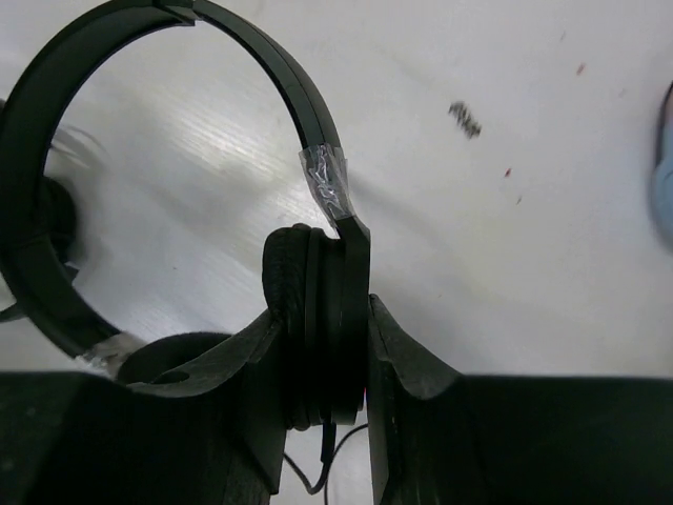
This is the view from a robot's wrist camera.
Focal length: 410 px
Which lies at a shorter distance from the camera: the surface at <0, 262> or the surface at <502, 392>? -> The surface at <502, 392>
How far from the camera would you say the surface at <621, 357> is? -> 28.8 centimetres
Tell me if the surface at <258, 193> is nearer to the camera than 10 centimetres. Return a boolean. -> False
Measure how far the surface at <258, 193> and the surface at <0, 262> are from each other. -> 16.1 centimetres
